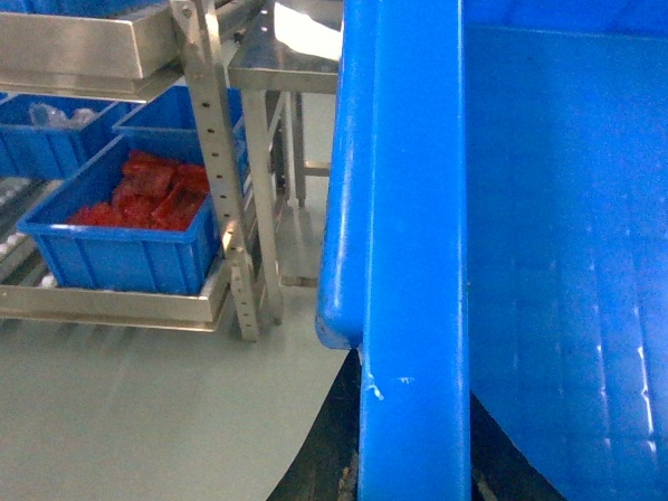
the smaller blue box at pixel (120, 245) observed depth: 96.0 centimeters
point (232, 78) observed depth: 86.4 centimeters
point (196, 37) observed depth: 74.6 centimeters
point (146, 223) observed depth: 111.9 centimeters
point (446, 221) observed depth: 6.9 centimeters
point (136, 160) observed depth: 128.6 centimeters
